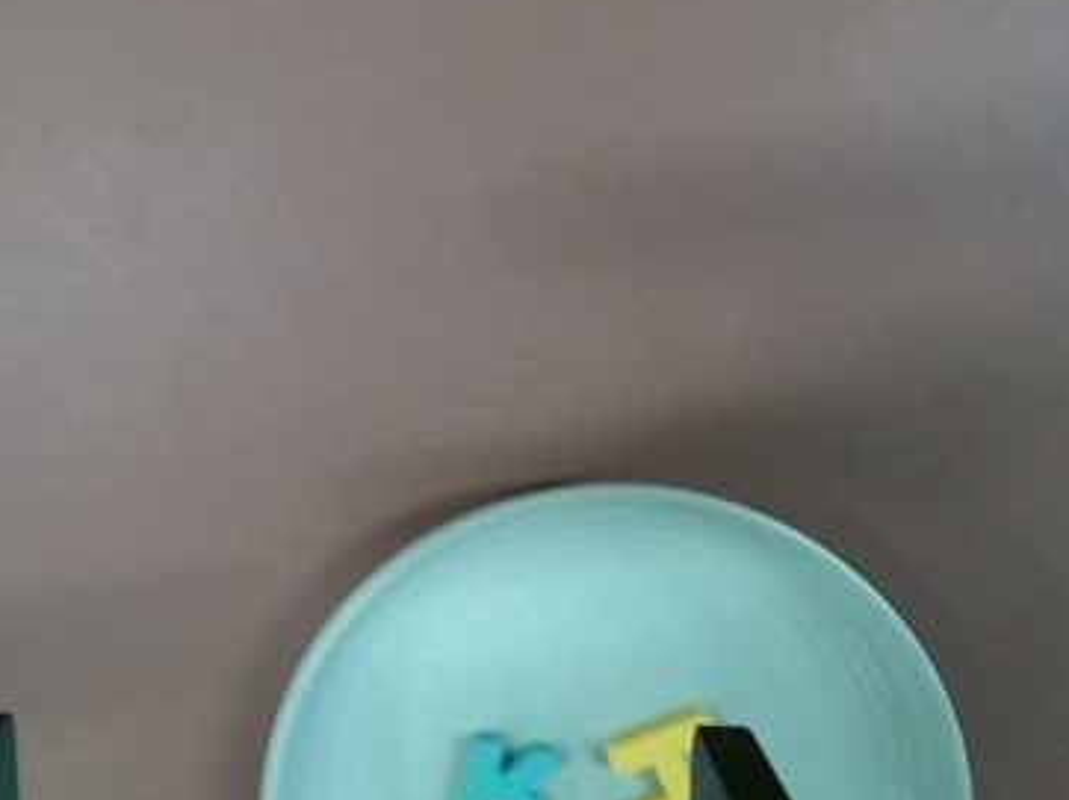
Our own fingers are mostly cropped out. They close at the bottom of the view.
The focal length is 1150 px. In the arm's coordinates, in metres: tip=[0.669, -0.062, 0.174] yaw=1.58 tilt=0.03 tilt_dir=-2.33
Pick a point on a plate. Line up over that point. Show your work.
Plate: at (580, 615)
Where the gripper would land: (410, 518)
Offset right in the picture ≈ 0.050 m
Offset up in the picture ≈ -0.029 m
Picture right, in the arm's axes = (cos(yaw), sin(yaw)) = (cos(1.58), sin(1.58)) = (-0.009, 1.000)
Picture up, in the arm's axes = (-sin(yaw), cos(yaw)) = (-1.000, -0.009)
Move = offset right * picture right + offset up * picture up = 0.050 * (-0.009, 1.000) + (-0.029) * (-1.000, -0.009) = (0.029, 0.050) m
Goal = tip + move = (0.669, -0.062) + (0.029, 0.050) = (0.698, -0.012) m
Distance to move = sqrt(0.029^2 + 0.050^2) = 0.058 m
Lined up before the move (within 0.02 m)? 0.058 >= 0.02, so no
